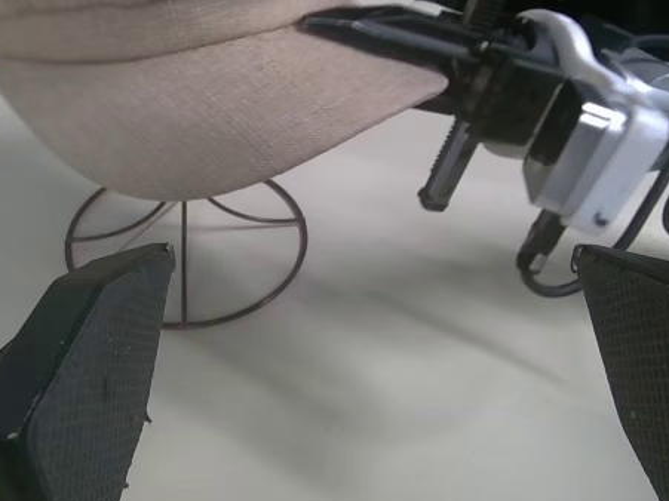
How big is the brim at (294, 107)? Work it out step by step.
Real span ≈ 14.3 cm
Edges: (38, 135), (439, 92)
Apparent span = sqrt((439 - 38)^2 + (135 - 92)^2) = 403 px
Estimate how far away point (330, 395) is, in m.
0.30
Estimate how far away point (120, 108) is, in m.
0.19
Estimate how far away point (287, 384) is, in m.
0.30
